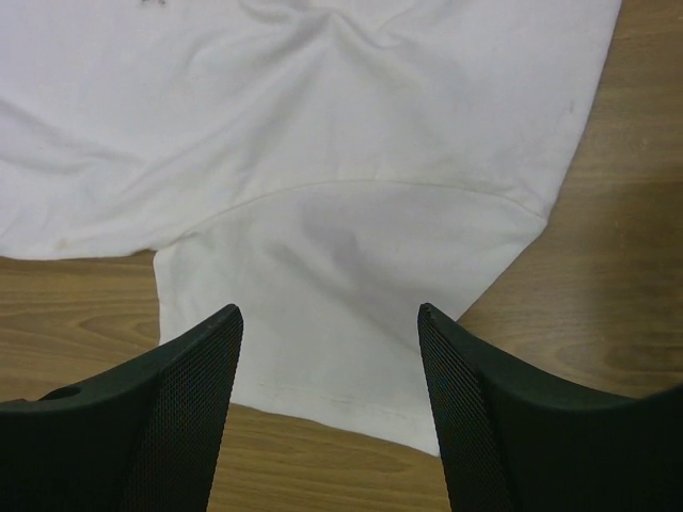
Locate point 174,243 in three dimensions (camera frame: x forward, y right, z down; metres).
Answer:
(0.259, -0.105, -0.009)

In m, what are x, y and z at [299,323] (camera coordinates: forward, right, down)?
(0.248, -0.027, 0.039)

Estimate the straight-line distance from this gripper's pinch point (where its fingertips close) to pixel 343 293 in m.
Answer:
0.091

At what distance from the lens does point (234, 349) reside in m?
0.138

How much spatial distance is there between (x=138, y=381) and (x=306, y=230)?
0.533 ft

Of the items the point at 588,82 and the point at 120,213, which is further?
the point at 120,213

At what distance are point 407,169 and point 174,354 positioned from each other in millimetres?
160

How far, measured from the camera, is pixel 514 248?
0.215 meters

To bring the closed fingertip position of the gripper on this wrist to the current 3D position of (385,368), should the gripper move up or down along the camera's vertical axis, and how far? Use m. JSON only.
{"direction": "down", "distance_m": 0.044}

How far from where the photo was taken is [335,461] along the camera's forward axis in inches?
10.14

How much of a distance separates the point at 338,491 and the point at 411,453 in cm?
5.5

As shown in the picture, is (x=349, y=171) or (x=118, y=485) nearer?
(x=118, y=485)

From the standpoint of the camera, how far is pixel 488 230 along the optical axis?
8.55 inches

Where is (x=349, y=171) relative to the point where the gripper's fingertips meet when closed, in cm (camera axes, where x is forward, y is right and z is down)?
(8.0, 0.9, -6.7)

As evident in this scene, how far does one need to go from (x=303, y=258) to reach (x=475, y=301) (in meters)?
0.098

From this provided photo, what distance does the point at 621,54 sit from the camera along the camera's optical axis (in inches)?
7.57

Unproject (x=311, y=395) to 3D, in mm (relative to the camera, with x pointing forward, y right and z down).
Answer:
(253, -20, 83)

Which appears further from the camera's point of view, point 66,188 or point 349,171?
point 66,188

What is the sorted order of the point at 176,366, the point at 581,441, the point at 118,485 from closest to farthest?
the point at 581,441
the point at 118,485
the point at 176,366

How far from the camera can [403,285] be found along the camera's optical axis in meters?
0.231

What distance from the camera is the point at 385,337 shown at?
0.780 ft

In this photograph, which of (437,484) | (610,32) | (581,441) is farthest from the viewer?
(437,484)

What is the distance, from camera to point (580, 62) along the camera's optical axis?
0.645ft

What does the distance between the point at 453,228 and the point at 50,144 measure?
26.0 cm

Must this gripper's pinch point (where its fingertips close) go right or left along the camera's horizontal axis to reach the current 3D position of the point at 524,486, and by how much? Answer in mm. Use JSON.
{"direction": "right", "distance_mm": 34}

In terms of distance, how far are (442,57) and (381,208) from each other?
82 millimetres

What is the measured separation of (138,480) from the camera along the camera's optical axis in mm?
75
